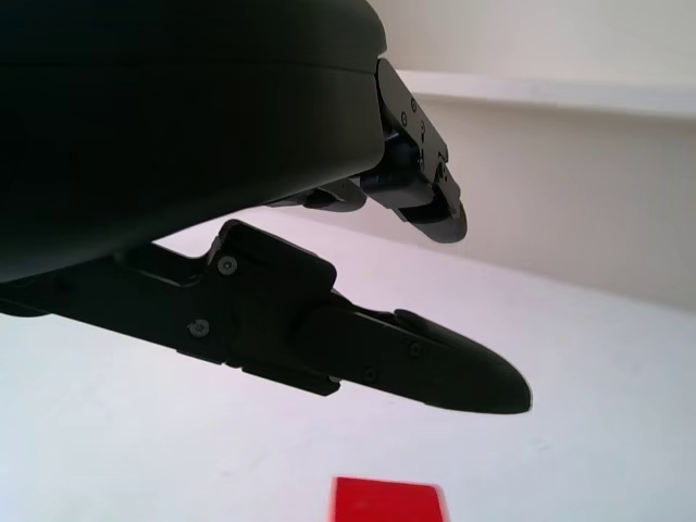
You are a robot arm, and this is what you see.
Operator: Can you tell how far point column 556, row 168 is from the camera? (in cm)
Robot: 45.4
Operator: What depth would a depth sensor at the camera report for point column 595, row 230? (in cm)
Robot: 46.2
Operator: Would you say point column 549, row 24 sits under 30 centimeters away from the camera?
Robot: no
